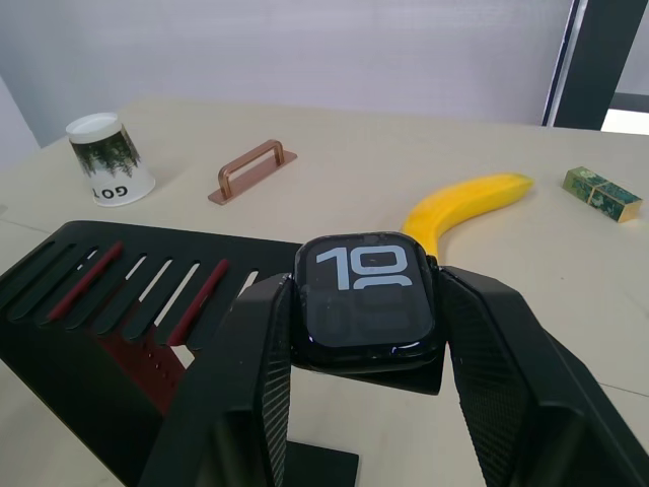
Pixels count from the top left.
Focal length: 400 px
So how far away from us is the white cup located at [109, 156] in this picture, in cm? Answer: 45.7cm
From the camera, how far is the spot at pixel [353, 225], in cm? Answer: 41.4cm
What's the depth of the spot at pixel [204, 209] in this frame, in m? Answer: 0.463m
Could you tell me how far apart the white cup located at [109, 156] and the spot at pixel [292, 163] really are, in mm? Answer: 217mm
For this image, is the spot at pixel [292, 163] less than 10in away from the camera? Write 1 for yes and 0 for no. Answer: 0
